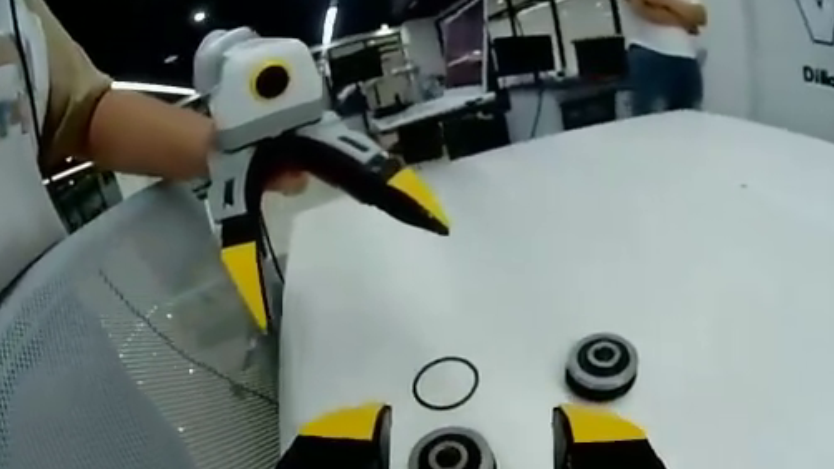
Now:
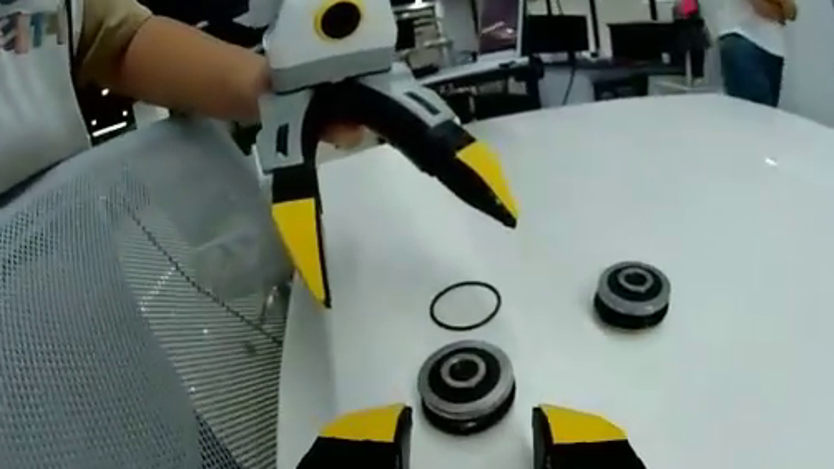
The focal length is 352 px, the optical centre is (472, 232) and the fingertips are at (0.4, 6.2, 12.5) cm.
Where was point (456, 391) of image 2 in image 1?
out of view
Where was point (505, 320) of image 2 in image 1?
[483, 392]
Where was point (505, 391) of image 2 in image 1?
out of view
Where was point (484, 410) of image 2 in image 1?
out of view
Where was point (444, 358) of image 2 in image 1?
[430, 445]
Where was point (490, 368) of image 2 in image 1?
[472, 454]
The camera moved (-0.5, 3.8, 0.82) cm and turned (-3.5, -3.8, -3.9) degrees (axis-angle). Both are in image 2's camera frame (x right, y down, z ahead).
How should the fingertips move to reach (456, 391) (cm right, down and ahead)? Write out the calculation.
Same point in image 1: out of view, so can't triangulate
Depth: about 13.1 cm
Right of the camera: about -0.7 cm
Down from the camera: about 6.4 cm
Offset = (right, down, depth) - fingertips = (-0.7, 6.4, 13.1) - (0.4, 6.2, 12.5) = (-1.1, 0.2, 0.6) cm
If I closed now, would that point be between the fingertips? maybe
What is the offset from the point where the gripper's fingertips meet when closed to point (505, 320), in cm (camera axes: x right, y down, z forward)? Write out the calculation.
Same point in image 1: (483, 392)
Lens distortion: too large to triangulate
Depth: about 19.1 cm
Right of the camera: about 1.9 cm
Down from the camera: about 4.9 cm
Offset = (right, down, depth) - fingertips = (1.9, 4.9, 19.1) - (0.4, 6.2, 12.5) = (1.5, -1.3, 6.6) cm
If I closed now, would that point be between the fingertips? no
